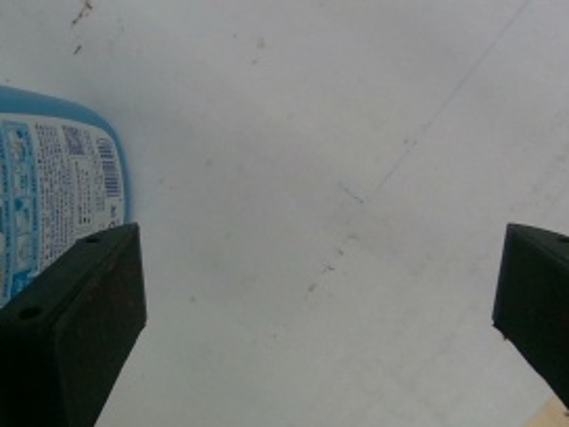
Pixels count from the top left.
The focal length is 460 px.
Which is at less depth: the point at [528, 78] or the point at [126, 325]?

The point at [126, 325].

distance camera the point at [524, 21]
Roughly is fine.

20 cm.

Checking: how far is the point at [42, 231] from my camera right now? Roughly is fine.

15 cm.

